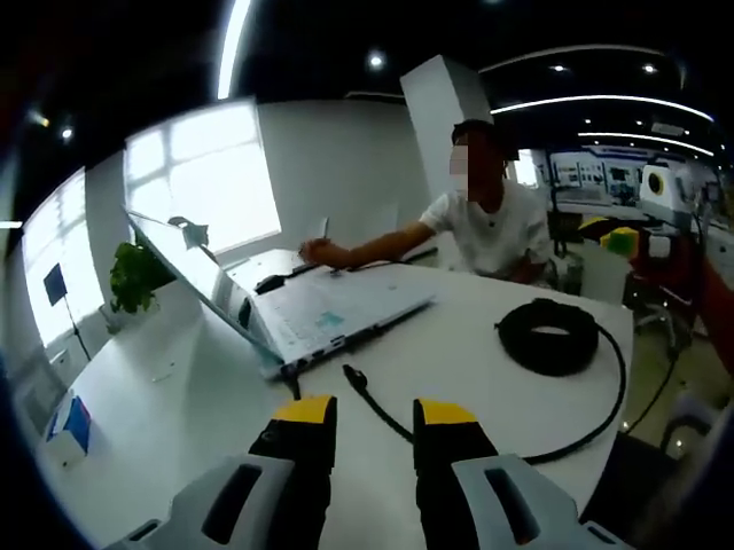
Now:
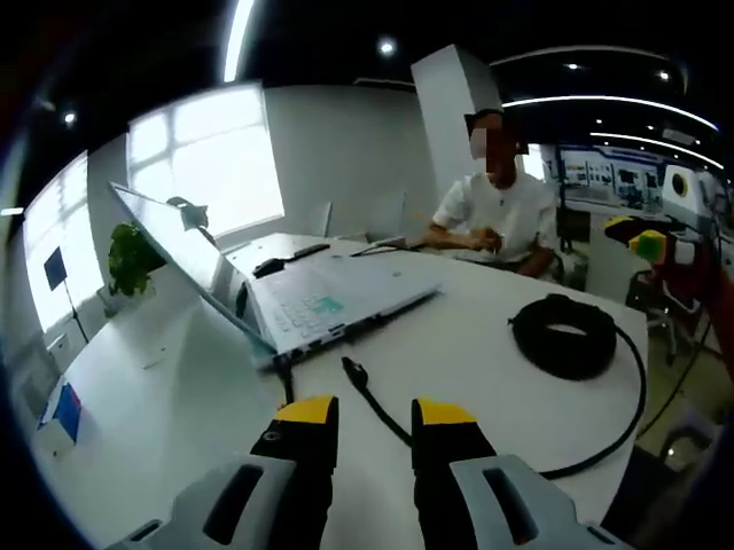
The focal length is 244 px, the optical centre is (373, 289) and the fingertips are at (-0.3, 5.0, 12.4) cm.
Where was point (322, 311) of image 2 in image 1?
[324, 324]
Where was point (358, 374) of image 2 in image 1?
[358, 379]
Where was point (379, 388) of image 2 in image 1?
[379, 392]
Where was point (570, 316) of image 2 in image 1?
[554, 318]
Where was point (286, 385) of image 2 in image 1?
[294, 393]
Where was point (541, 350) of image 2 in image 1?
[526, 350]
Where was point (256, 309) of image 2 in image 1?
[261, 324]
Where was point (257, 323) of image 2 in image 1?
[264, 336]
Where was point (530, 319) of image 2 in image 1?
[516, 322]
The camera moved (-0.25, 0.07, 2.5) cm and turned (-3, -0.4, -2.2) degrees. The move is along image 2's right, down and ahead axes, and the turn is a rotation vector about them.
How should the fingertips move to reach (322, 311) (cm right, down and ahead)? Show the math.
In image 1: (324, 324)
Lens distortion: small
Corrected for the turn = (324, 324) rotated by (3, 0.4, 2.2) degrees = (325, 309)
Parallax in x = 325 - 322 = 3 px, too small to triangulate
Depth by eye: about 30.6 cm
Right of the camera = (x - centre x) * depth / focal length = (322 - 373) * 30.6 / 244 = -6.4 cm
Down from the camera = (y - centre y) * depth / focal length = (311 - 289) * 30.6 / 244 = 2.8 cm
Offset = (right, down, depth) - fingertips = (-6.4, 2.8, 30.6) - (-0.3, 5.0, 12.4) = (-6.1, -2.2, 18.2) cm
Between the fingers? no
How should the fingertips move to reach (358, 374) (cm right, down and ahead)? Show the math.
In image 1: (358, 379)
Lens distortion: too large to triangulate
Depth by eye: about 20.4 cm
Right of the camera: about -1.3 cm
Down from the camera: about 7.4 cm
Offset = (right, down, depth) - fingertips = (-1.3, 7.4, 20.4) - (-0.3, 5.0, 12.4) = (-1.0, 2.4, 8.0) cm
Between the fingers? no
